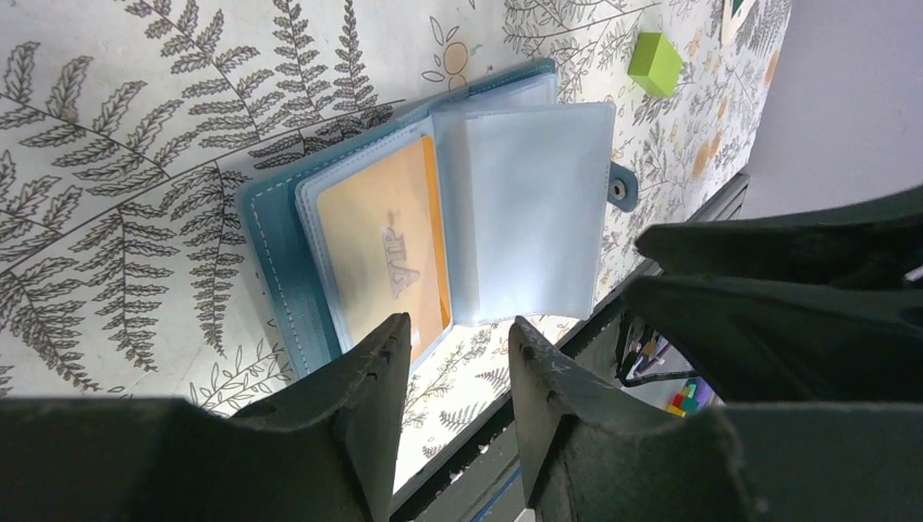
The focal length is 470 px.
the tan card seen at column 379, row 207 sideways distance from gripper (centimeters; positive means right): -2.4
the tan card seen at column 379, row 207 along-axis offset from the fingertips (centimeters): 2.7
